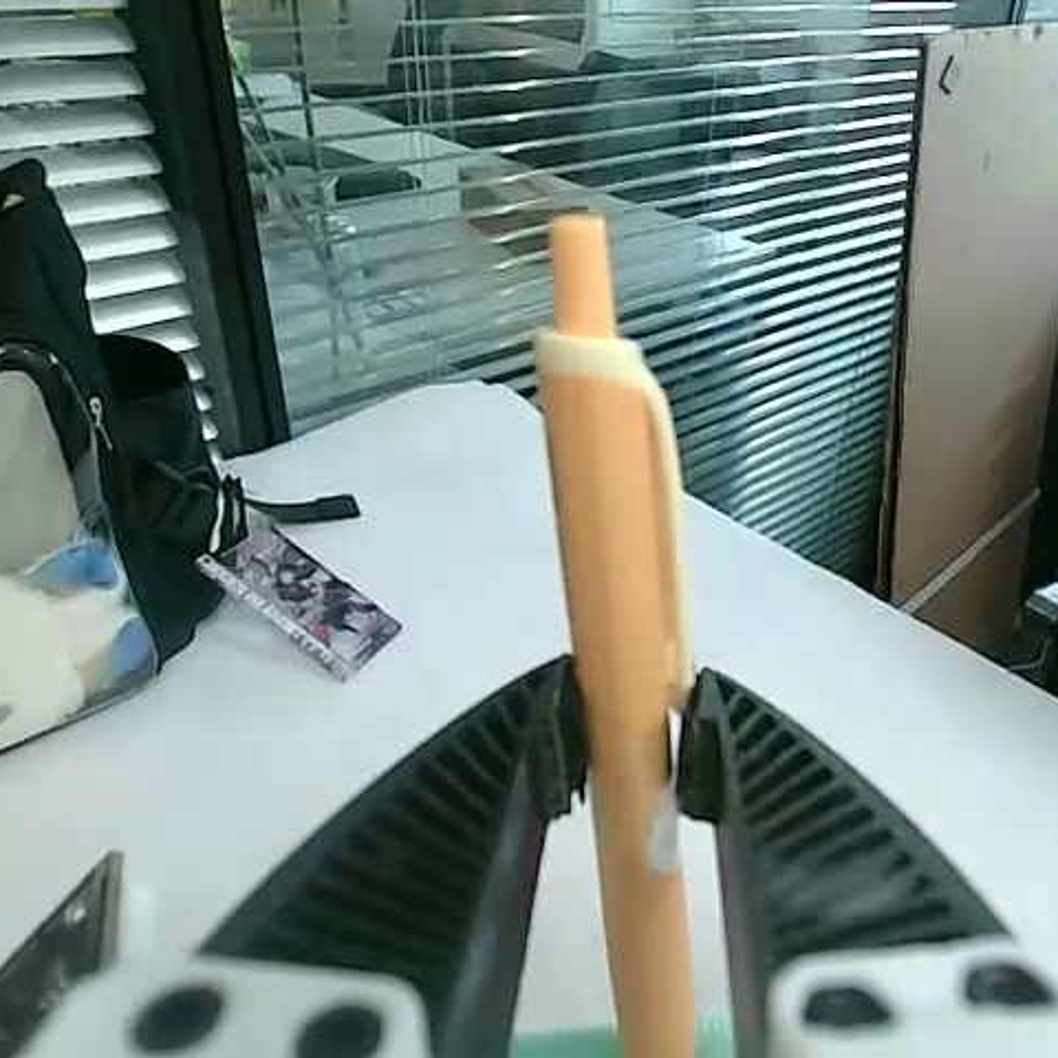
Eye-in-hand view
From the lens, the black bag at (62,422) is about 17 in away.
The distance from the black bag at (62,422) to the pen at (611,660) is 15 in.
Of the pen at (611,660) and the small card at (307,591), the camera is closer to the pen.
